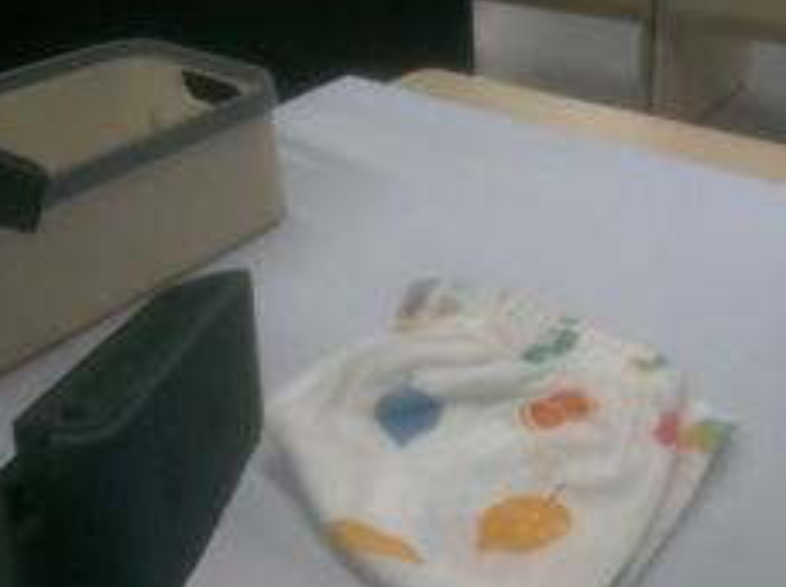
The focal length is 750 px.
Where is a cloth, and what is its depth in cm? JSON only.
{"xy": [499, 441], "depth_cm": 29.6}
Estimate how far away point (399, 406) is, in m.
0.309
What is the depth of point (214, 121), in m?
0.407
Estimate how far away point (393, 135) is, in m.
0.573
